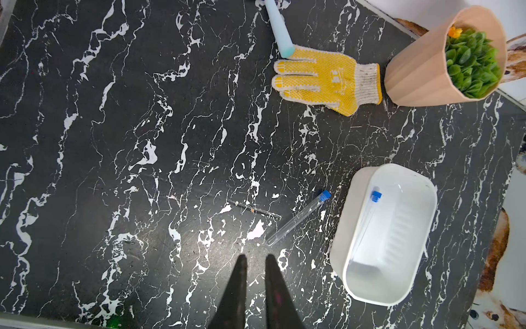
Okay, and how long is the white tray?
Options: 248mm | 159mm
248mm
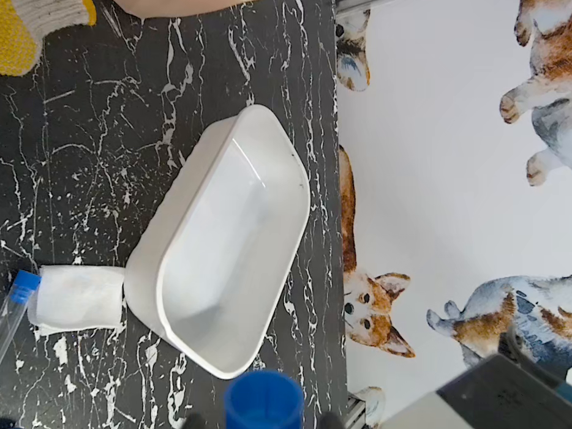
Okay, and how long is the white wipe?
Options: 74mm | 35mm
74mm
